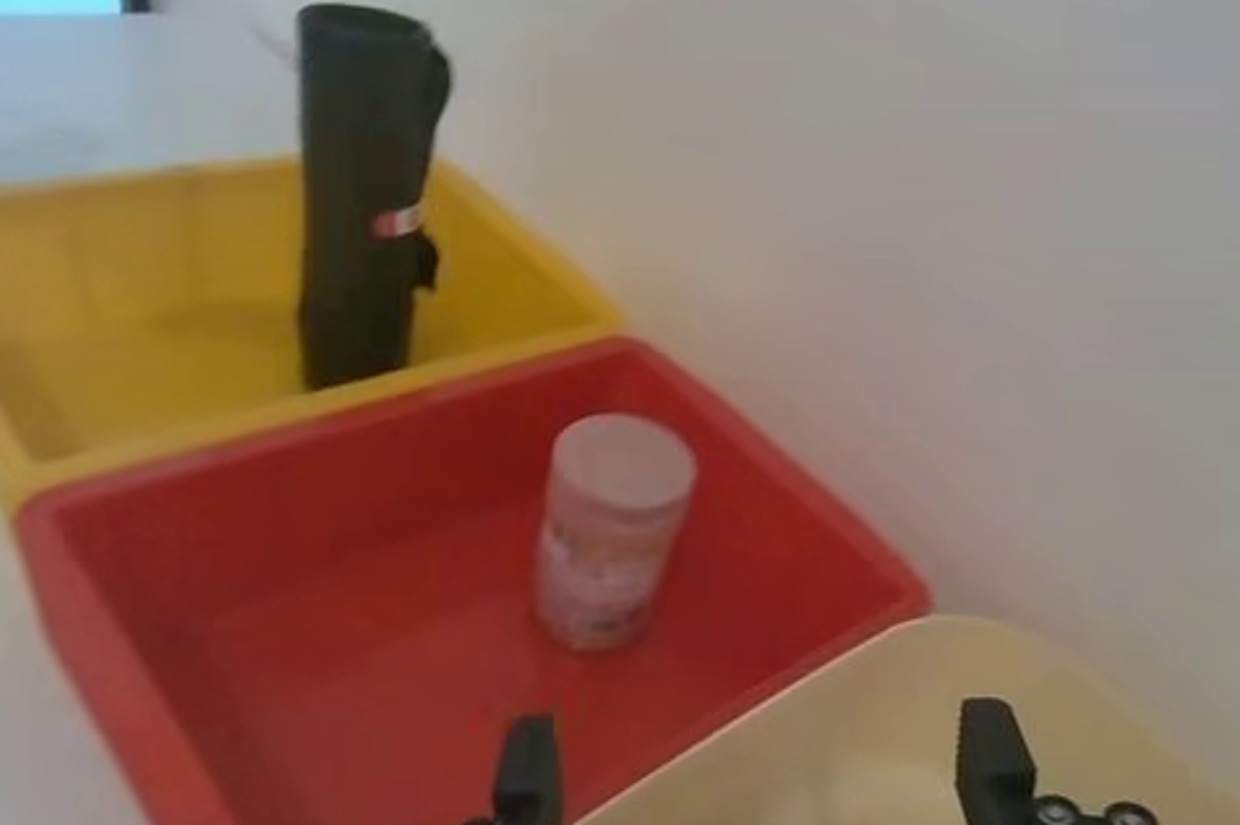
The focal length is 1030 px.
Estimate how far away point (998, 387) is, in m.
0.402
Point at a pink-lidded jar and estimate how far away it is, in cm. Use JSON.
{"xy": [625, 473], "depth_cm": 35.0}
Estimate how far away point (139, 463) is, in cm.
31.5
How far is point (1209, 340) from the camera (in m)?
0.339
